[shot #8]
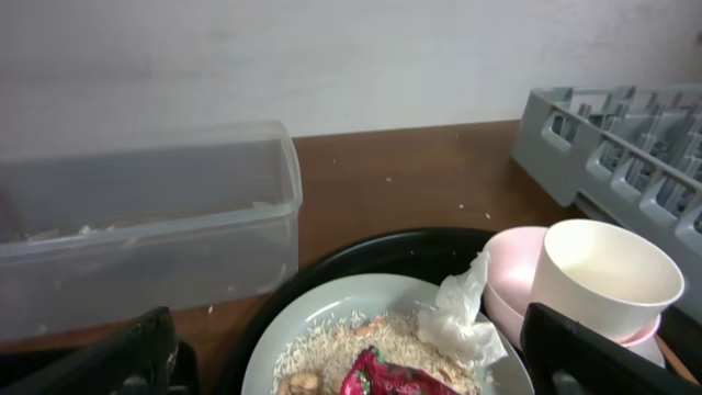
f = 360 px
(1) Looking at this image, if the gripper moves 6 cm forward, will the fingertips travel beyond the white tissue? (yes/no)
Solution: no
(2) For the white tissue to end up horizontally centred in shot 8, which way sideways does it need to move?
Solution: left
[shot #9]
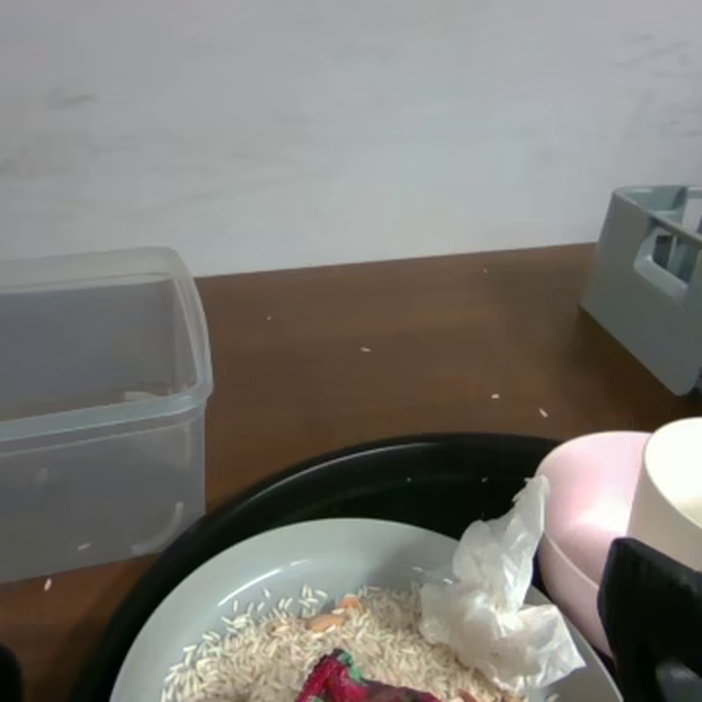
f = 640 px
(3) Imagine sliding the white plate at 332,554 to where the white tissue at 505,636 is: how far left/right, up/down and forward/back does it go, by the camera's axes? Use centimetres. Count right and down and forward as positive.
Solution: [+6.0, +0.8, -6.9]
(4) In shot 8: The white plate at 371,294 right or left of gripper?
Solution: right
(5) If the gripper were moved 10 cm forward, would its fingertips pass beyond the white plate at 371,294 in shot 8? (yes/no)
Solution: no
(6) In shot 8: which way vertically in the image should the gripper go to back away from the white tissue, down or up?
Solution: up
